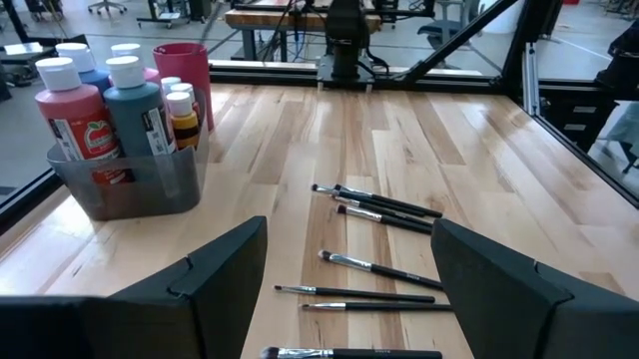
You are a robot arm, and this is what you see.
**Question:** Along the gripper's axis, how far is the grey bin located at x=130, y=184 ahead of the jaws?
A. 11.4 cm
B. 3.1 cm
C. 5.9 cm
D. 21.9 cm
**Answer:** D. 21.9 cm

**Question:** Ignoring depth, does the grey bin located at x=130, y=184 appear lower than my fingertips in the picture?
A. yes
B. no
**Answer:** B. no

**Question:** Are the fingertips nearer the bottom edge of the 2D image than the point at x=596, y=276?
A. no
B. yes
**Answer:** A. no

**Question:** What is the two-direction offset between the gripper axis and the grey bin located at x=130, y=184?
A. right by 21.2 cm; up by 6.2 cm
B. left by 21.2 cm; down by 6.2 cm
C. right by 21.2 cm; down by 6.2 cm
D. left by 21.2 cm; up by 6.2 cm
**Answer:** B. left by 21.2 cm; down by 6.2 cm

